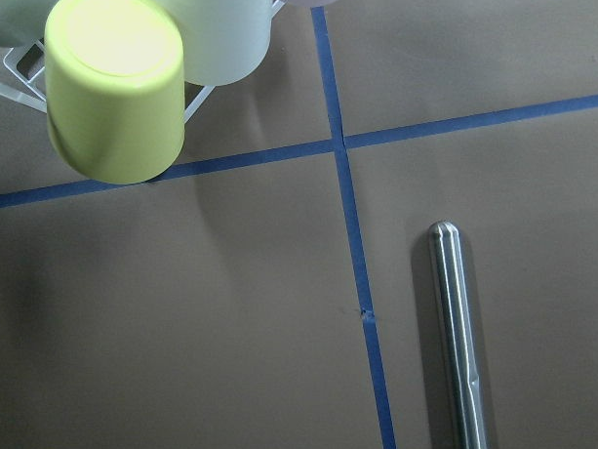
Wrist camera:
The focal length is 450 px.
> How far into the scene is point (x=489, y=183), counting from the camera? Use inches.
13.7
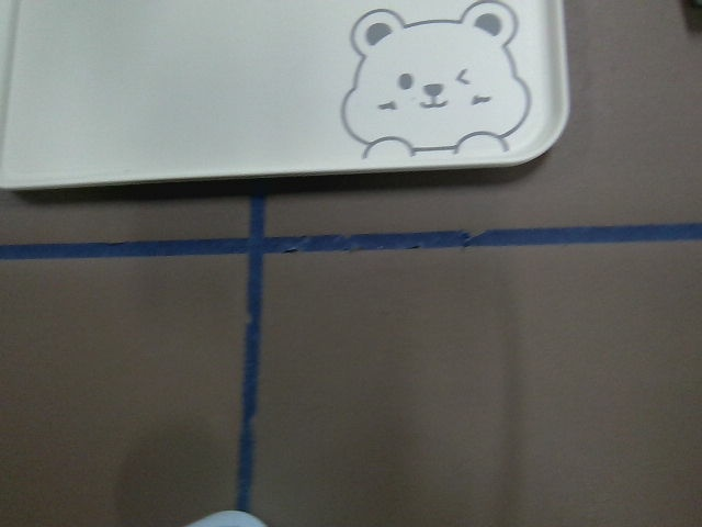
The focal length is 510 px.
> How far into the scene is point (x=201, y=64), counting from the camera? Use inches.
13.1
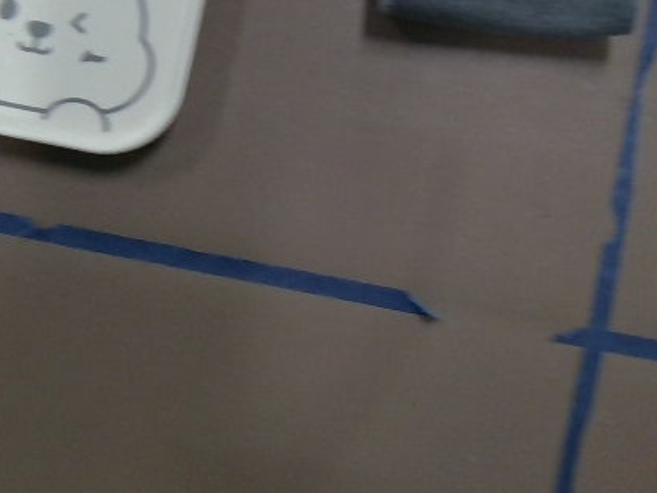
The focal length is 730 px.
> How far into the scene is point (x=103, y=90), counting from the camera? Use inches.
13.3
